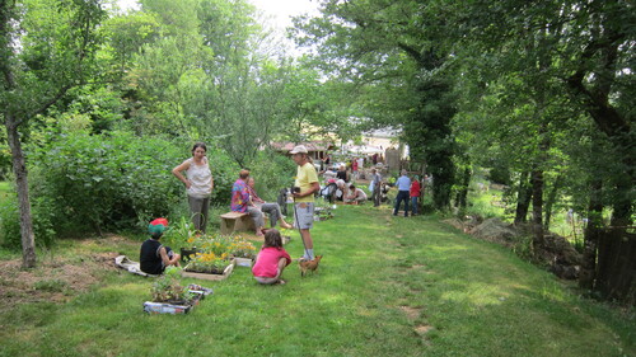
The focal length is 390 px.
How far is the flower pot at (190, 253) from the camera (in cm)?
548.0
